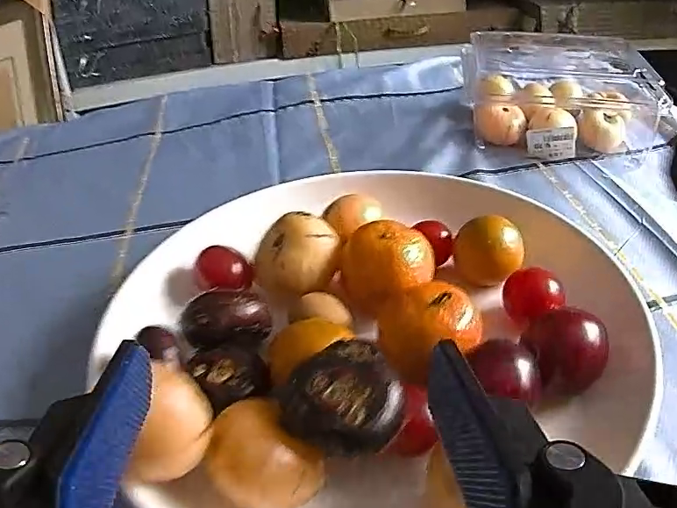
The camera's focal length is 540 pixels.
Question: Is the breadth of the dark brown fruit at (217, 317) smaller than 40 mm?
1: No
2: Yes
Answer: 2

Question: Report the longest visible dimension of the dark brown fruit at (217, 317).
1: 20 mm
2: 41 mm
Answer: 2

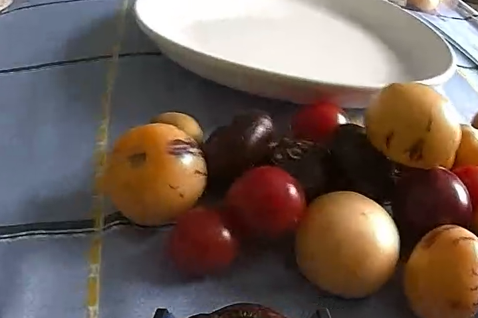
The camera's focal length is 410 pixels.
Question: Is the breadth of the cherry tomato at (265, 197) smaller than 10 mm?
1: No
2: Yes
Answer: 1

